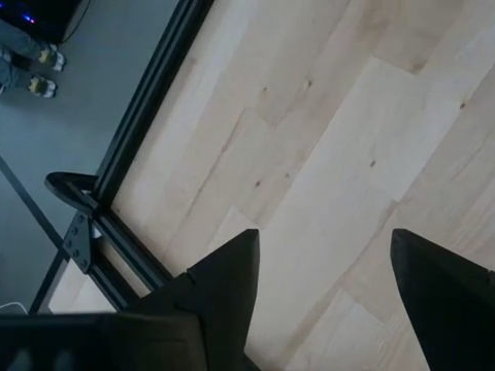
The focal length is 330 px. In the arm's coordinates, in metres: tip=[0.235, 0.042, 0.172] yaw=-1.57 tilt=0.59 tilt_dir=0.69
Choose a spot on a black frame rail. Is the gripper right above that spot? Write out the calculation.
Black frame rail: at (87, 191)
Going straight down, the gripper lands at: (398, 231)
Gap right in the picture ≈ -0.391 m
Gap up in the picture ≈ 0.046 m
Picture right, in the arm's axes = (cos(yaw), sin(yaw)) = (cos(-1.57), sin(-1.57)) = (0.001, -1.000)
Picture up, in the arm's axes = (-sin(yaw), cos(yaw)) = (1.000, 0.001)
Move = gap right * picture right + gap up * picture up = -0.391 * (0.001, -1.000) + 0.046 * (1.000, 0.001) = (0.046, 0.391) m
Target = tip + move = (0.235, 0.042) + (0.046, 0.391) = (0.281, 0.433) m
Distance to move = sqrt(0.046^2 + 0.391^2) = 0.394 m
Lined up (within 0.02 m)? 0.394 >= 0.02, so no
